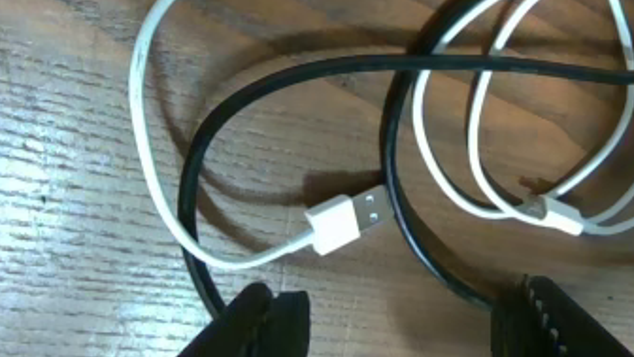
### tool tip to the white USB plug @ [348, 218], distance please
8.6 cm

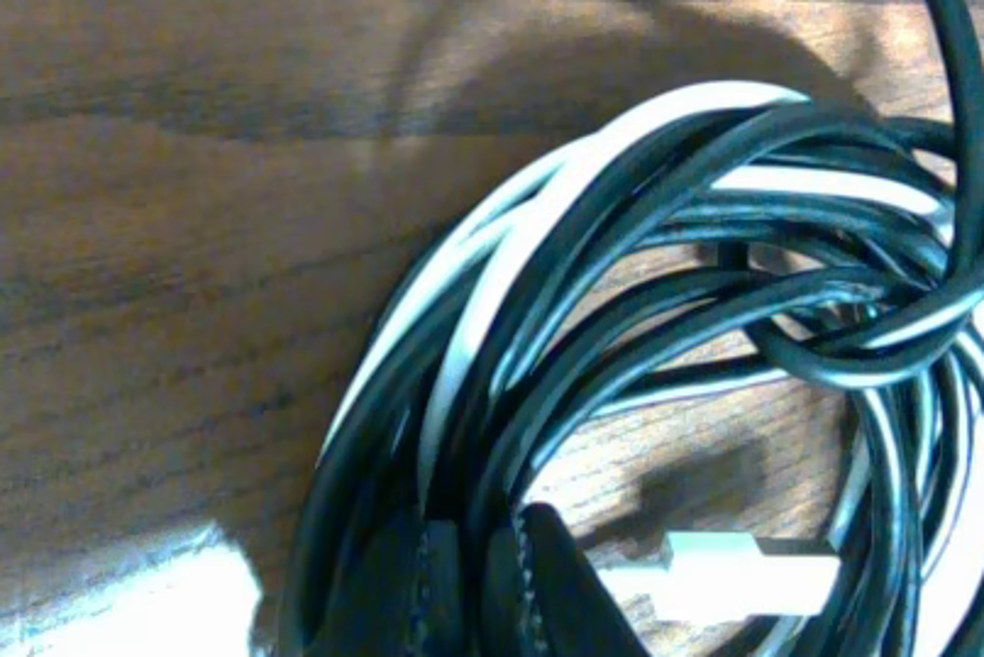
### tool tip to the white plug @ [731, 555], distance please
5.1 cm

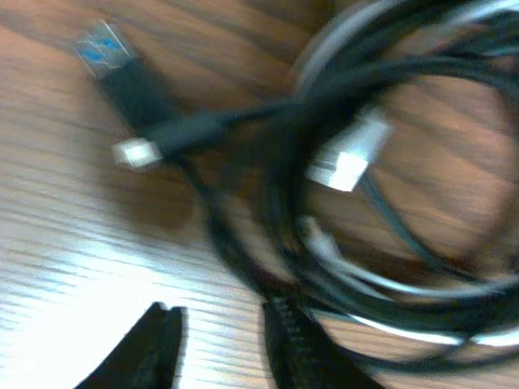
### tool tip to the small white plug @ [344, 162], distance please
6.2 cm

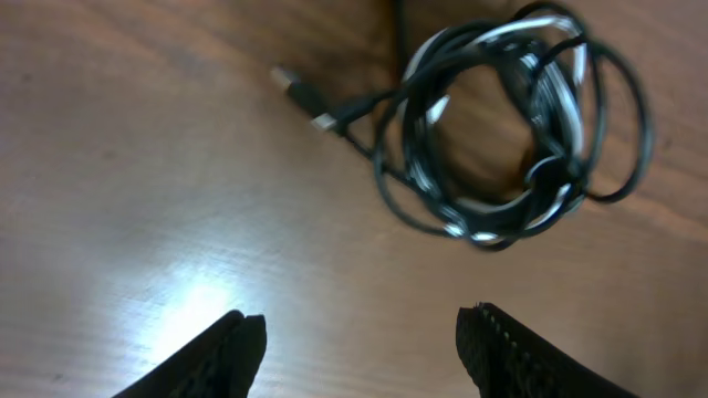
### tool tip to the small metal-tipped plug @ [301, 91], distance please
11.7 cm

